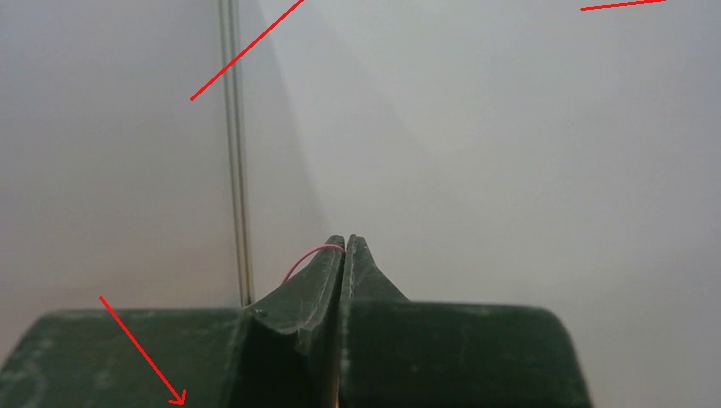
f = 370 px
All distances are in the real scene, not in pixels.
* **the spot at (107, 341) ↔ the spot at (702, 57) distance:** 0.377 m
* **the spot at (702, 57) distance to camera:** 0.263 m
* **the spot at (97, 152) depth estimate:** 0.704 m
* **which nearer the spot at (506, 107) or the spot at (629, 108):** the spot at (629, 108)
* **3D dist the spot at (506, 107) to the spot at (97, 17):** 0.710 m
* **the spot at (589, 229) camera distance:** 0.339 m
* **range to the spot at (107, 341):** 0.032 m
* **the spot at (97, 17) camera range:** 0.643 m
